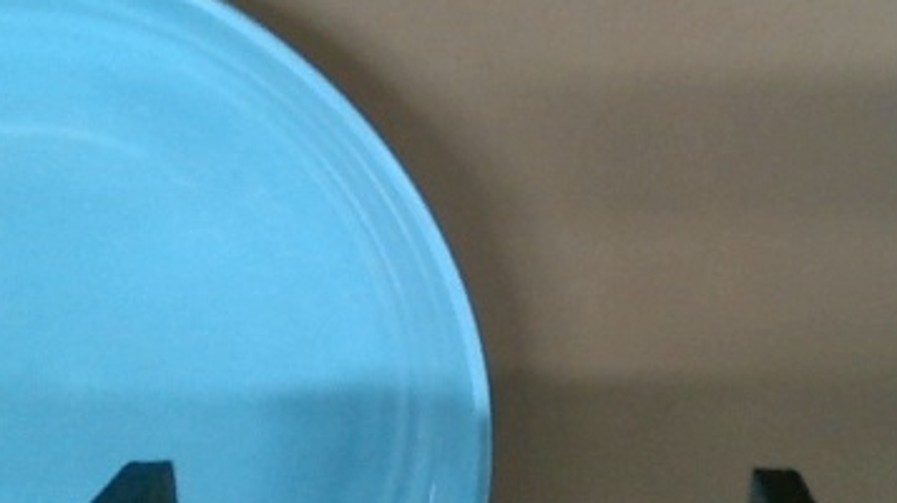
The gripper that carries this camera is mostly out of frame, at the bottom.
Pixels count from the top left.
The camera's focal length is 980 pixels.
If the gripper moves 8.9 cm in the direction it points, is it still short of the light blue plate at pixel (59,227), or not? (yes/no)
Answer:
no
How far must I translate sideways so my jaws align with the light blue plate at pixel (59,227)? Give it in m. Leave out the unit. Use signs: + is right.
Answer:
-0.090
